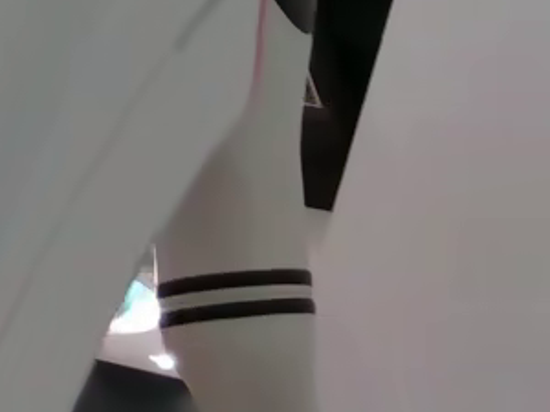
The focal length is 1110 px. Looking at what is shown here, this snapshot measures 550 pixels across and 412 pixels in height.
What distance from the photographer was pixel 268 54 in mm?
468

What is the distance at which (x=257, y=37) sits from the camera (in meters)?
0.411

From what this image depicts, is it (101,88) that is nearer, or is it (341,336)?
(101,88)

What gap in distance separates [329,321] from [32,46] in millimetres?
579

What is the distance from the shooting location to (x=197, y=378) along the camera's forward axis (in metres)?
0.464

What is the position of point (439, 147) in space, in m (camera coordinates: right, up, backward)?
(0.129, 0.046, -0.867)

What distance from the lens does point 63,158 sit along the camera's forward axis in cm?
28.7

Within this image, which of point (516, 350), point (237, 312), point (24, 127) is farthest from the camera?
point (516, 350)

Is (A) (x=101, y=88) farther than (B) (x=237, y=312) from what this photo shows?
No

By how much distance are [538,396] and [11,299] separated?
1.815 feet

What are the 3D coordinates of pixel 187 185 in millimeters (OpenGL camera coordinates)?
(-30, 7, -381)

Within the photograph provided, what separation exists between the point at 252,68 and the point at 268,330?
0.368ft

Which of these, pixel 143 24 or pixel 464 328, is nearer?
pixel 143 24

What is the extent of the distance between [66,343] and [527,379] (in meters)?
0.520

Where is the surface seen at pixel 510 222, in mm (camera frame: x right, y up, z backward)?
(176, -12, -822)

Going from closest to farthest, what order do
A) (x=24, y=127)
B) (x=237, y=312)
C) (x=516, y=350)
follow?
1. (x=24, y=127)
2. (x=237, y=312)
3. (x=516, y=350)

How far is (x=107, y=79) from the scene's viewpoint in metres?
0.301

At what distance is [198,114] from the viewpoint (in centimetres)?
37.1

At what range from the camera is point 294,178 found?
19.22 inches

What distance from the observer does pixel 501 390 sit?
76.7 cm

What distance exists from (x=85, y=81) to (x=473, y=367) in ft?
1.791

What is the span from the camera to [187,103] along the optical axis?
1.168 feet
